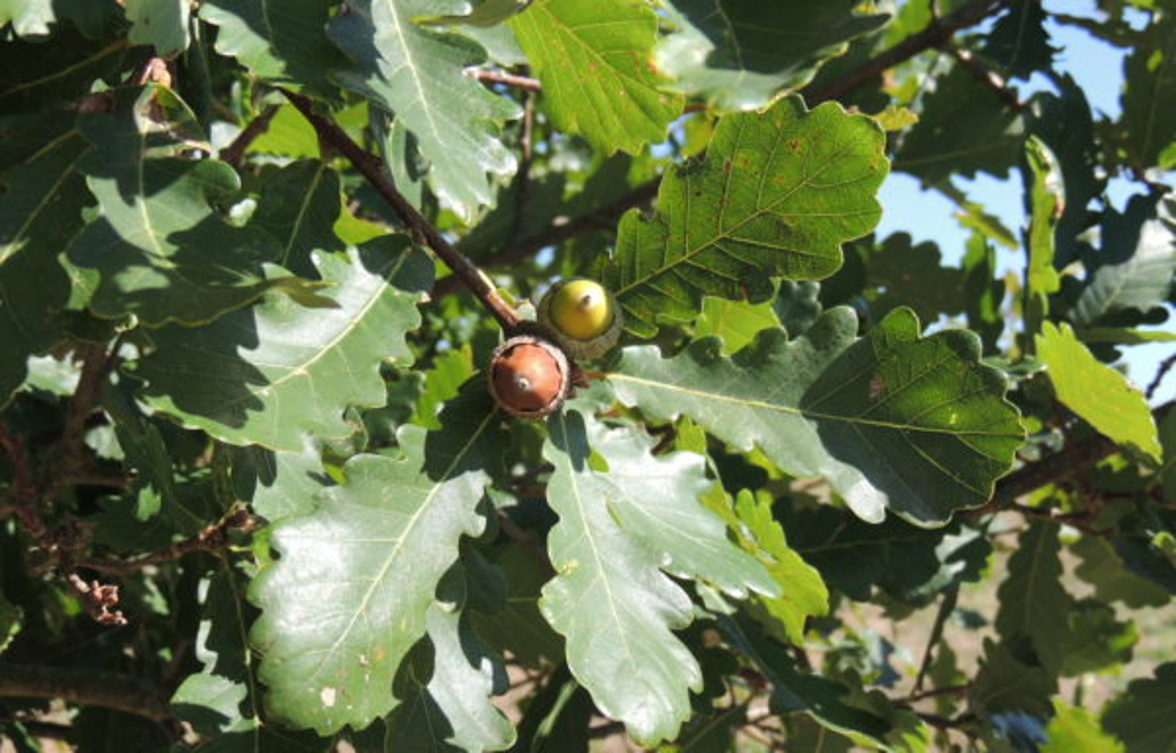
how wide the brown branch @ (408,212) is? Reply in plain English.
From the image, the width of the brown branch @ (408,212) is estimated at 0.003 m.

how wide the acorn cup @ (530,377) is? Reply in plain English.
From the image, the width of the acorn cup @ (530,377) is estimated at 0.017 m.

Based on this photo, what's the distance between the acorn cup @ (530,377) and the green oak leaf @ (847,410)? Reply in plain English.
Straight-line distance, the acorn cup @ (530,377) to the green oak leaf @ (847,410): 0.070 m.

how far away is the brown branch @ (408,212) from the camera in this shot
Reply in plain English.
From where the picture was taken, the brown branch @ (408,212) is about 0.361 m away.

